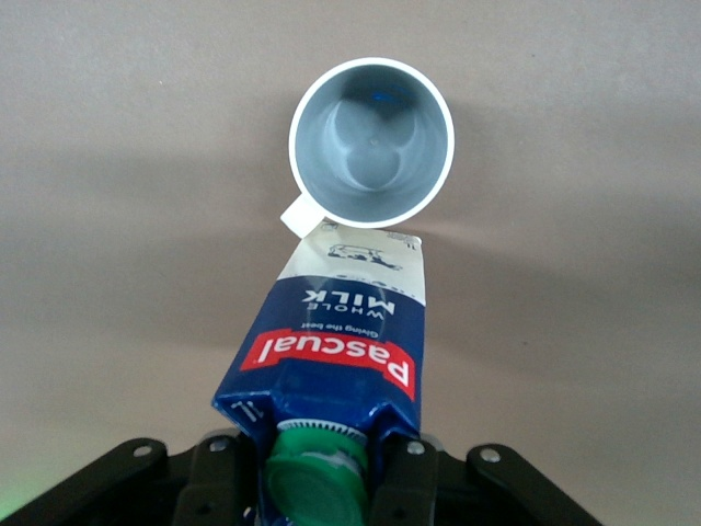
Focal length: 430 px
<question>What depth does the camera see the cream mug at <371, 141> at?</question>
<answer>11.5 in</answer>
<question>I want to know how far point <489, 285> is from the camera.</question>
<answer>12.7 in</answer>
<question>Which has the larger distance to the camera, point <324, 390> or point <24, 385>?</question>
<answer>point <24, 385></answer>
